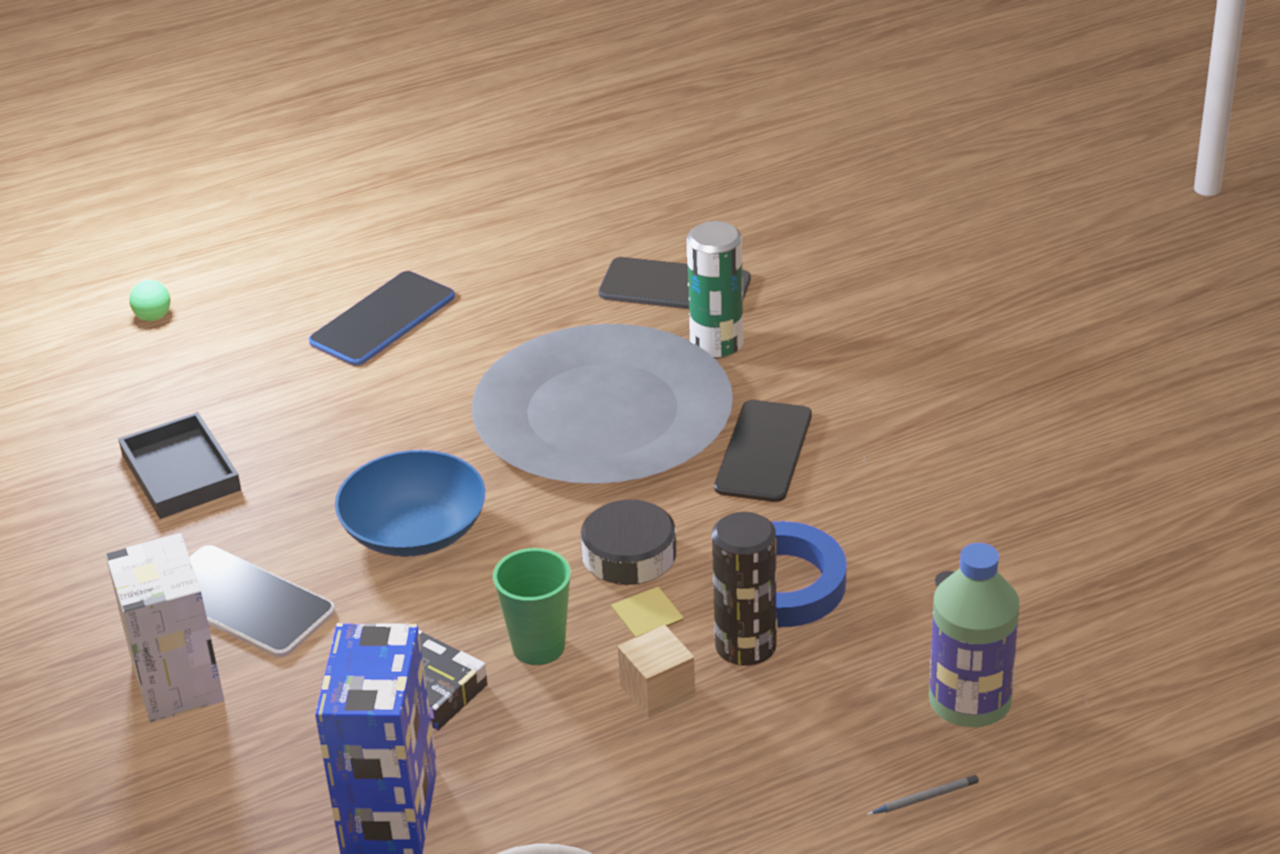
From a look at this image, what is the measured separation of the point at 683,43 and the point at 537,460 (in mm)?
828

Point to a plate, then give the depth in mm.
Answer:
(602, 403), 2262 mm

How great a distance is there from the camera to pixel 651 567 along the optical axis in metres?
2.047

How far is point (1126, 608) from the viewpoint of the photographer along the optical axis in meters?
2.009

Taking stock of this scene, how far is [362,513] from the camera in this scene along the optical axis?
6.999ft

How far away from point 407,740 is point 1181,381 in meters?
0.911

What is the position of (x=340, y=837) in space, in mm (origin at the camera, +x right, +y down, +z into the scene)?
(-233, 319, 1803)

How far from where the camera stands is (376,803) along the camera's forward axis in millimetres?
1777

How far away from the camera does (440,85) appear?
2772mm

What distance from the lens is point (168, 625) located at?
1.895 meters

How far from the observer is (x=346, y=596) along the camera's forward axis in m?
2.063

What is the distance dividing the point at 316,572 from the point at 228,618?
0.316ft

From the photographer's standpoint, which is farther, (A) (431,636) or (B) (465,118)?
(B) (465,118)

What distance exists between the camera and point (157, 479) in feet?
7.215

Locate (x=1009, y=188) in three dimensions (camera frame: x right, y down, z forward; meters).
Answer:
(0.404, -0.261, 2.542)

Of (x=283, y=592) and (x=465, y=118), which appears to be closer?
(x=283, y=592)

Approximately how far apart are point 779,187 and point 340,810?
1.033m

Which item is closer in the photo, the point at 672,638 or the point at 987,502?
the point at 672,638

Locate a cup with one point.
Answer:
(534,603)
